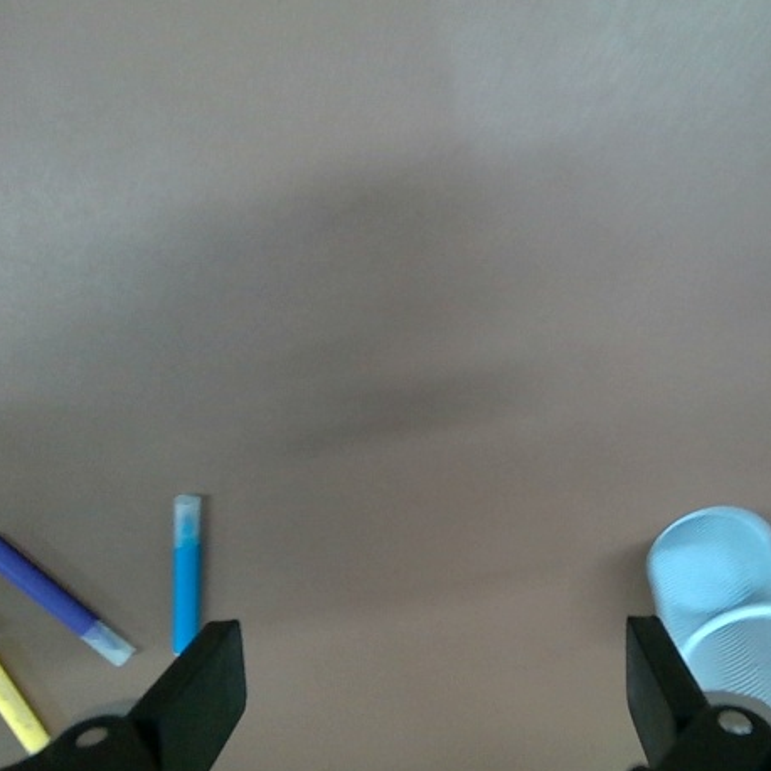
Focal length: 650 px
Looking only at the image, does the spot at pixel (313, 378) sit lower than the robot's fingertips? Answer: No.
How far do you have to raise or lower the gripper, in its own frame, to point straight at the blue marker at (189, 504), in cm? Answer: The gripper should go 4.3 cm down.
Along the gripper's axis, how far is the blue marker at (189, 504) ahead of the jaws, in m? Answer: 0.260 m along the approach axis.
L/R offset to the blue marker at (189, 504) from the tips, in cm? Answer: Looks like 17.6 cm left.
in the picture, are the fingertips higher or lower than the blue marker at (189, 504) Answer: The fingertips are lower in the picture.
